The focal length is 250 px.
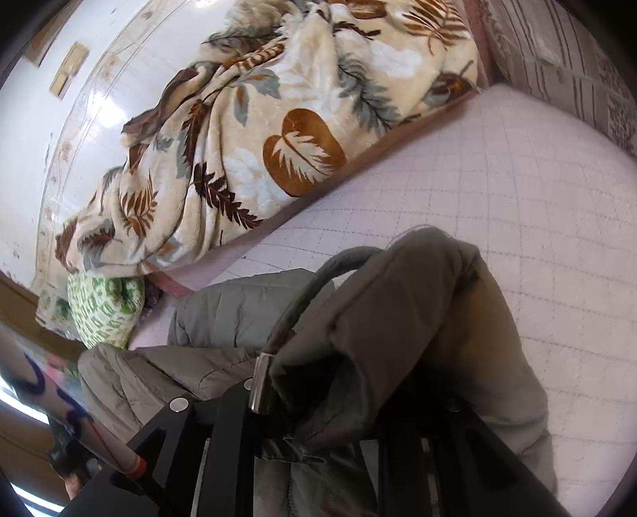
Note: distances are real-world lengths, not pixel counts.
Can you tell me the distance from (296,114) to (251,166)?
9.9 centimetres

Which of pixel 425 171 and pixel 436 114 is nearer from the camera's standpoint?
pixel 425 171

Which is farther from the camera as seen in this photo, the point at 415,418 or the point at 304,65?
the point at 304,65

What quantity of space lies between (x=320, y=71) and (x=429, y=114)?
157mm

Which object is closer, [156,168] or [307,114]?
[307,114]

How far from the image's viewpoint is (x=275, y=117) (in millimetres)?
280

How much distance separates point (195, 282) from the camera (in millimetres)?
478

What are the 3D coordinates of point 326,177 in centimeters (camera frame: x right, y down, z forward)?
(1.5, -13.4, 32.0)

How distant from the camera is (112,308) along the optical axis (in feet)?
1.242

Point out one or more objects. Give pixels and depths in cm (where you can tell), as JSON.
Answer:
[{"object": "leafy beige blanket", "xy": [279, 131], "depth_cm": 28.7}, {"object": "drawcord", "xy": [295, 306]}]

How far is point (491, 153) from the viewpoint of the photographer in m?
0.216

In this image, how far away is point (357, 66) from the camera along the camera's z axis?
225 millimetres

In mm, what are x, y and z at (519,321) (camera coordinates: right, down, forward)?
(163, 38, 141)

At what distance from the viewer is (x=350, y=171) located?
1.130ft

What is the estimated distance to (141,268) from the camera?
380 millimetres

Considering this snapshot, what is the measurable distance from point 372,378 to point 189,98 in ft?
1.586

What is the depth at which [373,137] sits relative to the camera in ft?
0.895

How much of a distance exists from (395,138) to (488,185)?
6.15 inches
